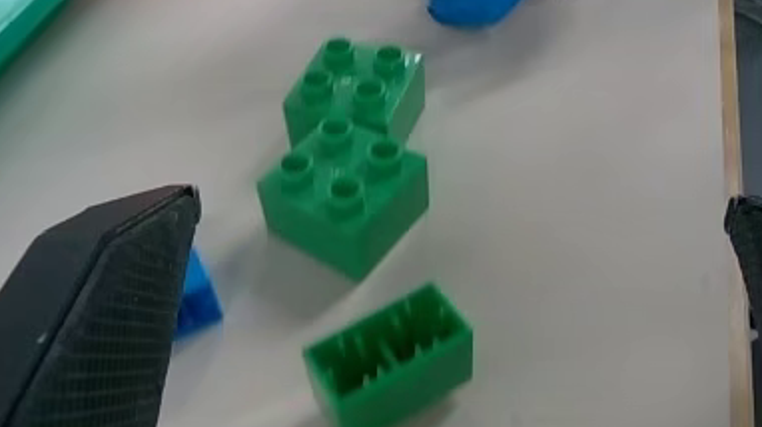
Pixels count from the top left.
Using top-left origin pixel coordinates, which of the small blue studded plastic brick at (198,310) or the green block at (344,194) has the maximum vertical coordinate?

the small blue studded plastic brick

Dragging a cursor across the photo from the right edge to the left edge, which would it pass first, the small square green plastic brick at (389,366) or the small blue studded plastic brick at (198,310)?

the small square green plastic brick

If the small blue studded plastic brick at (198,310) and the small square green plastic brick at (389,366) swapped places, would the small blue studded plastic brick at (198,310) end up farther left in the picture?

no

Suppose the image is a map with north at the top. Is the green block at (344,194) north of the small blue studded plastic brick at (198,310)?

yes

